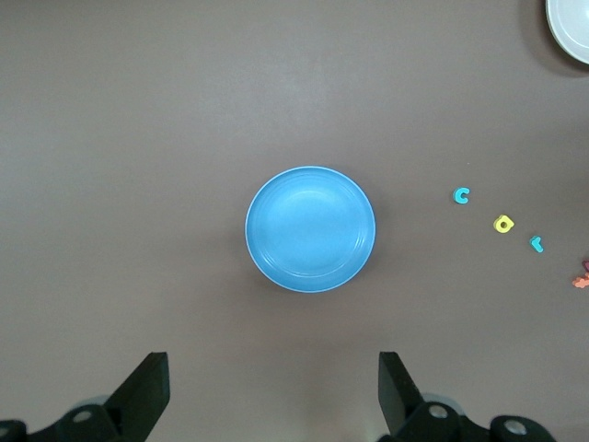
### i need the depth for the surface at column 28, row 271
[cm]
58.0

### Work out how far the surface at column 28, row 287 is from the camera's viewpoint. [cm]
58.6

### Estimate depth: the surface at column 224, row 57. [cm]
51.2

